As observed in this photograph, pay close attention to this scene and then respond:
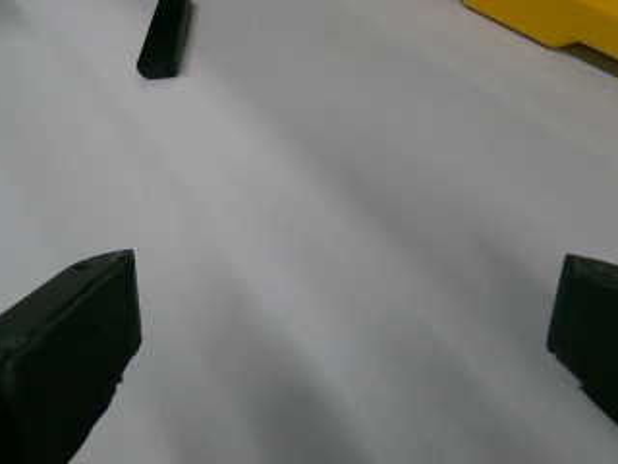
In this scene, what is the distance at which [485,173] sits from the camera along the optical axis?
0.16 metres

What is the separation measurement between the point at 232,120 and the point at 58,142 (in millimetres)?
79

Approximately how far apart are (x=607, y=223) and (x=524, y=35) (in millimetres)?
103

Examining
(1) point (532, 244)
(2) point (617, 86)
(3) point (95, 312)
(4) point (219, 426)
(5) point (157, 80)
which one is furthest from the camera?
(5) point (157, 80)

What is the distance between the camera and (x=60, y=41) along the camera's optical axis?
22.4 centimetres

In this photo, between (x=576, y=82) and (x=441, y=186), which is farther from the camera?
(x=576, y=82)

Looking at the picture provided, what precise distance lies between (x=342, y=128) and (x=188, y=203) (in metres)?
0.07

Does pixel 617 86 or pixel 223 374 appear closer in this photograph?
pixel 223 374

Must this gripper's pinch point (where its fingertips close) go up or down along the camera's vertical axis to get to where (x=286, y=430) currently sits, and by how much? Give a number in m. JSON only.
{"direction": "down", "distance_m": 0.049}

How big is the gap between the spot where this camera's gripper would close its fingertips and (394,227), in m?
0.04

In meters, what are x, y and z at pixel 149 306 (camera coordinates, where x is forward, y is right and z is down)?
(0.140, -0.054, 0.025)

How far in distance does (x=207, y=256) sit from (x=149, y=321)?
0.03 meters

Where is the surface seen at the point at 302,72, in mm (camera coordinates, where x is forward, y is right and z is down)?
(194, -3, -74)

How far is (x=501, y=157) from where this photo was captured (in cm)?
16.0

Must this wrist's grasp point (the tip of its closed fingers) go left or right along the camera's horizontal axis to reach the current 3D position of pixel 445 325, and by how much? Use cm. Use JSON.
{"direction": "right", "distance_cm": 3.5}

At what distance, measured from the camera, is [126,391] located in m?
0.13

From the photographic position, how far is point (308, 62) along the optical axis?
19.8 centimetres

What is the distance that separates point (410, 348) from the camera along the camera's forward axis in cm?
12.6

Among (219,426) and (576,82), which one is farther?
(576,82)

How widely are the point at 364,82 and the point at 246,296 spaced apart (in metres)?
0.11

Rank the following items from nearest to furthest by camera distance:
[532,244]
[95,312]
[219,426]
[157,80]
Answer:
1. [95,312]
2. [219,426]
3. [532,244]
4. [157,80]

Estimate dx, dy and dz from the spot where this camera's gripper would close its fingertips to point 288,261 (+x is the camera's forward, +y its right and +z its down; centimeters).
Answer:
(3.2, -1.4, 0.4)

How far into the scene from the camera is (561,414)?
114 millimetres

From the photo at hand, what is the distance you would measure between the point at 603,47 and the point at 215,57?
170mm

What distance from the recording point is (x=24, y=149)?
0.18 metres

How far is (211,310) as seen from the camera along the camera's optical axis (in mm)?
138

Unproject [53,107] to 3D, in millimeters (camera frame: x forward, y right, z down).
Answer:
(197, -122, -60)
